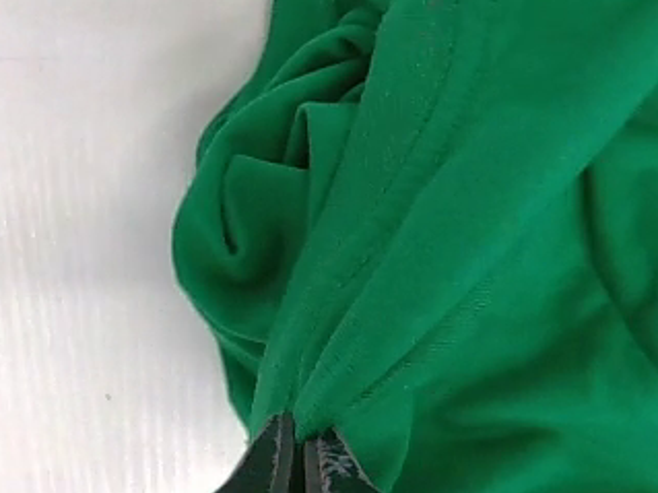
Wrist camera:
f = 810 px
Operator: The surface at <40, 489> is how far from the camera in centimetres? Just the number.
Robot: 23.5
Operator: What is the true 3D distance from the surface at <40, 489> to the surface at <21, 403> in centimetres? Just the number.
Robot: 2.8
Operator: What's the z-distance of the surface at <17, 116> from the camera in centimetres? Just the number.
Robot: 22.3
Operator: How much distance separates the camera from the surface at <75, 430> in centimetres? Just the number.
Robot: 23.3
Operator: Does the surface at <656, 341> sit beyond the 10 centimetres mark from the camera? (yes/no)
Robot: Yes
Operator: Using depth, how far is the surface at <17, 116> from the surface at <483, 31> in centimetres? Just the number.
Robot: 12.5
